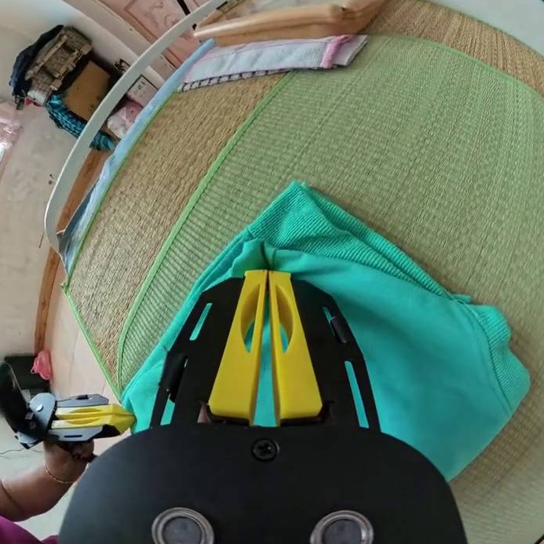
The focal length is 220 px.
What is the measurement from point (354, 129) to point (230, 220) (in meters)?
0.202

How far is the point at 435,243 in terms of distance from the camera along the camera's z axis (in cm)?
18.9

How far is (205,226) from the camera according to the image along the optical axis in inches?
11.74

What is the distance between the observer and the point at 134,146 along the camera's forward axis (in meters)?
0.438

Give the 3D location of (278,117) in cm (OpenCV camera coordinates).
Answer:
(1.0, -23.3, 28.7)

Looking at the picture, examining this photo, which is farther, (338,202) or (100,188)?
(100,188)

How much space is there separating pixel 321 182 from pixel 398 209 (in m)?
0.094

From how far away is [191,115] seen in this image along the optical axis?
1.228 feet

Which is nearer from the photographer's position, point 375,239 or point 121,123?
point 375,239

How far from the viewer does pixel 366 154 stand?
0.230 m

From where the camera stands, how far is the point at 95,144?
4.748ft

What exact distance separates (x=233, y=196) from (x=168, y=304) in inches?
7.04

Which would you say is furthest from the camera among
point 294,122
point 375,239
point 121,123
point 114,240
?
point 121,123

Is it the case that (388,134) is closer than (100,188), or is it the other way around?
(388,134)

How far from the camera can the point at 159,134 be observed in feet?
1.323

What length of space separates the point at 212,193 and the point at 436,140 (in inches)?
12.21

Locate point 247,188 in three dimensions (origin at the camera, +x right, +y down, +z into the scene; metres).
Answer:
(-0.032, -0.111, 0.284)

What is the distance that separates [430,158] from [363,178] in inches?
3.47

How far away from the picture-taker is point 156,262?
12.76 inches

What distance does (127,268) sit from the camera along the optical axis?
35.8cm

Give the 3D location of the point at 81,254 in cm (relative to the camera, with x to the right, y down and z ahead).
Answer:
(-49.9, -5.0, 45.1)

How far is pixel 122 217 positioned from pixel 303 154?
38.0cm

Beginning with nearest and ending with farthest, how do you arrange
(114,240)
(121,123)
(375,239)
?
1. (375,239)
2. (114,240)
3. (121,123)
